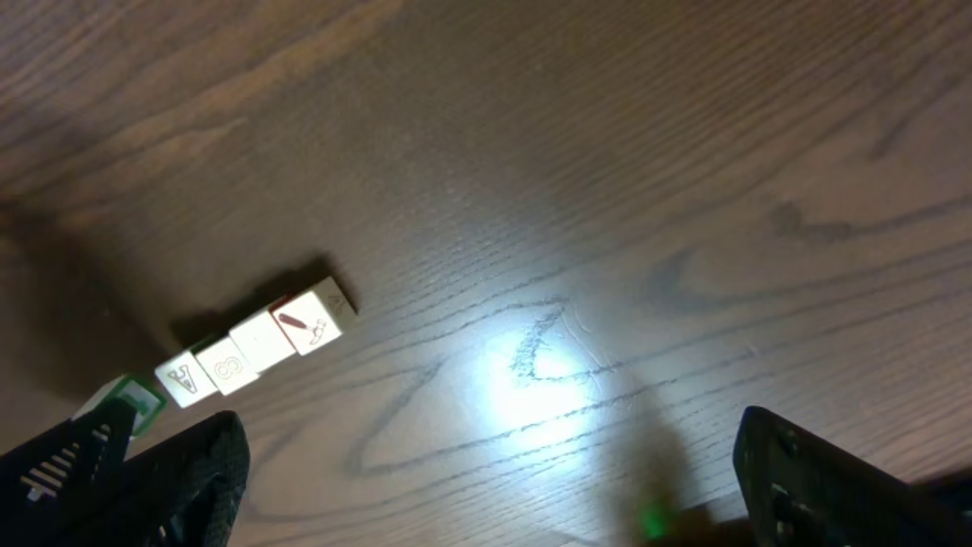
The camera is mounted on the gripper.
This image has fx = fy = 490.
the green-edged block at x=126, y=388 offset from gripper (L/R):
left by 21 cm
tool tip to the green-edged block at x=126, y=388 along axis:
16 cm
